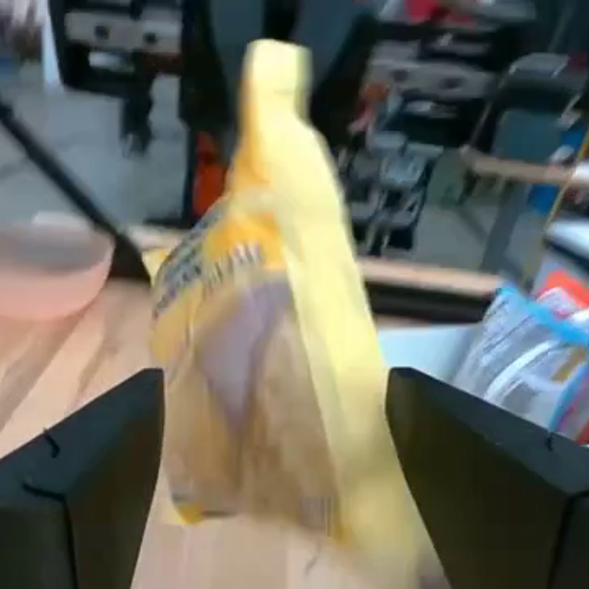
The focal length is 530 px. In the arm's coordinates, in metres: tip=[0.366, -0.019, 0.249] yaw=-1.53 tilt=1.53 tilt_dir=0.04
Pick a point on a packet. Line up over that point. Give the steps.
Packet: pixel (277, 449)
Spot straight below the gripper: (270, 415)
Gap right in the picture ≈ 0.003 m
Gap up in the picture ≈ 0.000 m
Picture right, in the arm's axes = (cos(yaw), sin(yaw)) = (cos(-1.53), sin(-1.53)) = (0.041, -0.999)
Picture up, in the arm's axes = (-sin(yaw), cos(yaw)) = (0.999, 0.041)
Move = gap right × picture right + gap up × picture up = 0.003 × (0.041, -0.999) + 0.000 × (0.999, 0.041) = (0.000, -0.003) m
Target = tip + move = (0.366, -0.019) + (0.000, -0.003) = (0.366, -0.022) m
Length of the move = √(0.000² + (-0.003)²) = 0.003 m
Lined up before the move (within 0.02 m)? 0.003 < 0.02, so yes
